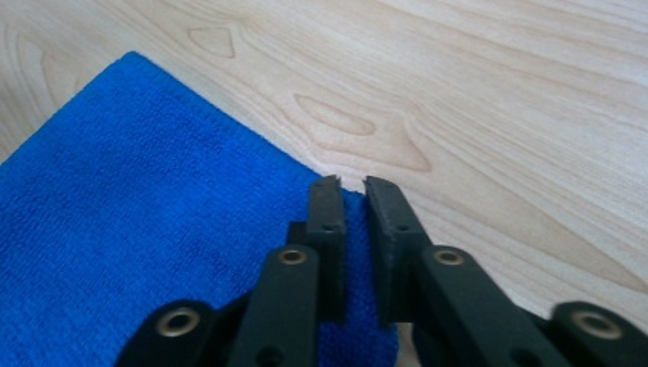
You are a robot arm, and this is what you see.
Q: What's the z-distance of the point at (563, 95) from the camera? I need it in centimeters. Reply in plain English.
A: The estimated depth of the point at (563, 95) from the camera is 12.6 cm.
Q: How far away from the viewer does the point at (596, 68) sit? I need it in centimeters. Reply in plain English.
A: Looking through the camera, the point at (596, 68) is about 12.9 cm away.
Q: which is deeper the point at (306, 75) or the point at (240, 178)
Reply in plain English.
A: Of the point at (306, 75) and the point at (240, 178), the more remote from the camera is the point at (306, 75).
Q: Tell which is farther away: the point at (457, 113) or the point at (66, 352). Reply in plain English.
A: Between the point at (457, 113) and the point at (66, 352), the object deeper in the scene is the point at (457, 113).
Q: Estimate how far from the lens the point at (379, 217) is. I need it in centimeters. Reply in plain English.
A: The distance between the lens and the point at (379, 217) is 7.9 cm.
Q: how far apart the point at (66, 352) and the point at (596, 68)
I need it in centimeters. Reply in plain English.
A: The distance from the point at (66, 352) to the point at (596, 68) is 20.0 cm.
